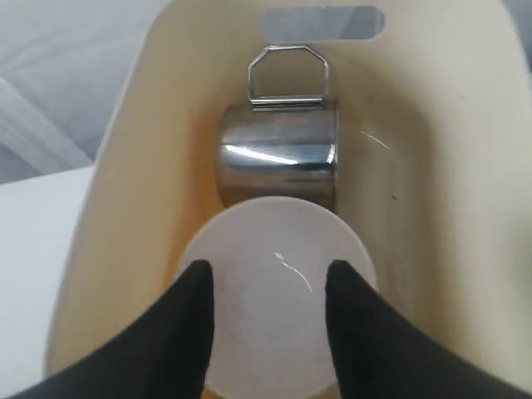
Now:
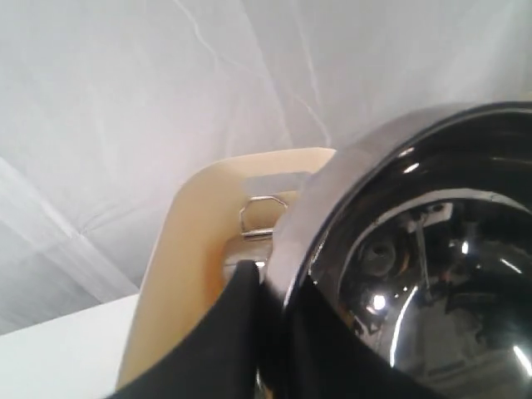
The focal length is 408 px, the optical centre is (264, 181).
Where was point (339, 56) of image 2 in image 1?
out of view
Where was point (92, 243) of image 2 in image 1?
[18, 90]
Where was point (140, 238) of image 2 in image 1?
[91, 90]
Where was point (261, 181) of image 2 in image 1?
[292, 17]
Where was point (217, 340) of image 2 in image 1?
on the gripper
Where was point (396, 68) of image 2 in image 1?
out of view
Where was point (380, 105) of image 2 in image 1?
out of view
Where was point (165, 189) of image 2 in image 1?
[129, 16]
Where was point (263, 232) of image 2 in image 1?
[283, 100]
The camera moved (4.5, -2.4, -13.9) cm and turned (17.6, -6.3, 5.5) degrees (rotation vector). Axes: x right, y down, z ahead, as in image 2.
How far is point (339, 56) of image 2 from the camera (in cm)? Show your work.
Same point in image 1: out of view, so can't triangulate
Depth ≈ 41.3 cm
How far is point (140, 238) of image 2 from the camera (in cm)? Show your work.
Same point in image 1: (91, 90)
Lens distortion: small
Corrected for the turn = (91, 90) rotated by (-17.6, 6.3, -5.5) degrees = (142, 232)
Disparity in y = 232 - 238 = -6 px, too small to triangulate
Depth ≈ 52.9 cm
